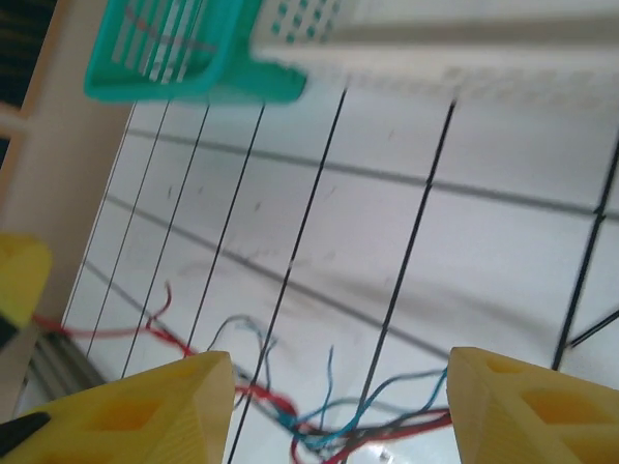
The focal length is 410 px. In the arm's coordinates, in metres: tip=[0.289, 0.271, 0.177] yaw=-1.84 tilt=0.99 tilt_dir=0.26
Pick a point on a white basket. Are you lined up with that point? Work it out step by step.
White basket: pixel (536, 34)
Where the gripper would land if lowered vertically: (528, 364)
Gap right in the picture ≈ 0.038 m
Gap up in the picture ≈ 0.188 m
Picture right, in the arm's axes = (cos(yaw), sin(yaw)) = (cos(-1.84), sin(-1.84)) = (-0.266, -0.964)
Picture up, in the arm's axes = (-sin(yaw), cos(yaw)) = (0.964, -0.266)
Move = gap right × picture right + gap up × picture up = 0.038 × (-0.266, -0.964) + 0.188 × (0.964, -0.266) = (0.171, -0.087) m
Target = tip + move = (0.289, 0.271) + (0.171, -0.087) = (0.460, 0.184) m
Distance to move = √(0.171² + (-0.087)²) = 0.192 m
Lined up (within 0.02 m)? 0.192 ≥ 0.02, so no
